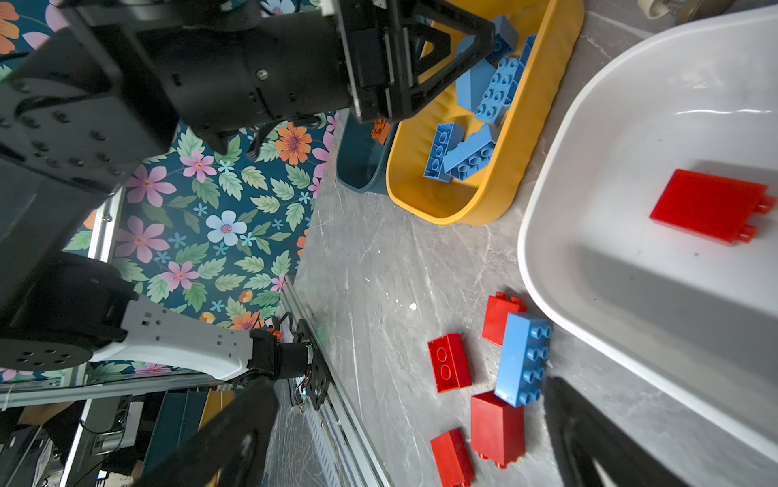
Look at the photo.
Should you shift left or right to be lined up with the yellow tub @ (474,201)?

right

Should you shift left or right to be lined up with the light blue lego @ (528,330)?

right

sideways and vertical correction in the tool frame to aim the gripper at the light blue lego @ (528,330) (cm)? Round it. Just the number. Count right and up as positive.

(10, -7)

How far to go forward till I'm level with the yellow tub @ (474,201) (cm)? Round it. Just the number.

16

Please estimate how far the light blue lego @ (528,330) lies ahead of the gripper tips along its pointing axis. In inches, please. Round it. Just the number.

4

